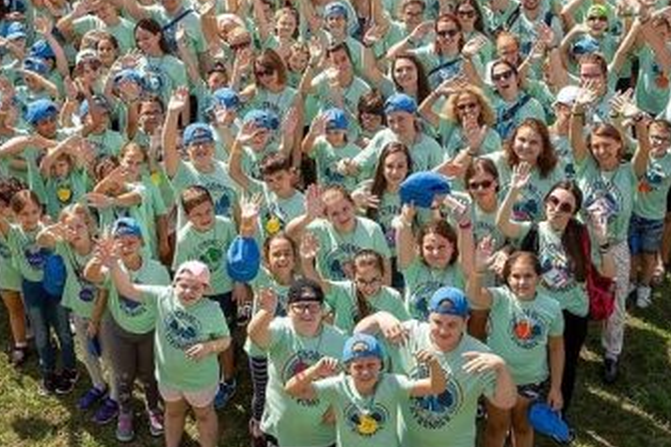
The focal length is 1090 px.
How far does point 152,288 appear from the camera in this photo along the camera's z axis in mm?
6747

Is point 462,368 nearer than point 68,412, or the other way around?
point 462,368

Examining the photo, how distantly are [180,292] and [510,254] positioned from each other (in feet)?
6.62

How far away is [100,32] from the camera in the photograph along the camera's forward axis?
886 cm

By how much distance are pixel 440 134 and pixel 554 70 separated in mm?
1043

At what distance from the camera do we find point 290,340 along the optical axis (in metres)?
6.13

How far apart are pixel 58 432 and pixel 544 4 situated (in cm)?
543

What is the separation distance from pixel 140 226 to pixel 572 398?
327cm

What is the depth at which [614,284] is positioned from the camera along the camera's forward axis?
755cm

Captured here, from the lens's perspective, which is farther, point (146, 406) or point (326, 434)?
point (146, 406)

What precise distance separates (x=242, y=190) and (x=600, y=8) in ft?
12.2

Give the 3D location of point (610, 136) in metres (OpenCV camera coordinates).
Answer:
(1.86, -0.59, 7.32)

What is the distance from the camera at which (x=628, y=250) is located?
7713mm

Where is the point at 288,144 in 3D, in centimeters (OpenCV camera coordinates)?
(-34, -57, 787)

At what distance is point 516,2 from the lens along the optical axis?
974cm

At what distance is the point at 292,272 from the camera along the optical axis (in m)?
6.48

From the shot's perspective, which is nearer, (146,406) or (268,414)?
(268,414)

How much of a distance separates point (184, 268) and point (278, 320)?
72cm

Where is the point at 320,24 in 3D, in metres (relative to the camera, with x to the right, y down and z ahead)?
(-0.13, -1.74, 9.46)

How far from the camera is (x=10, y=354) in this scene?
8.32 m

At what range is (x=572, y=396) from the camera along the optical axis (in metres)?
7.76
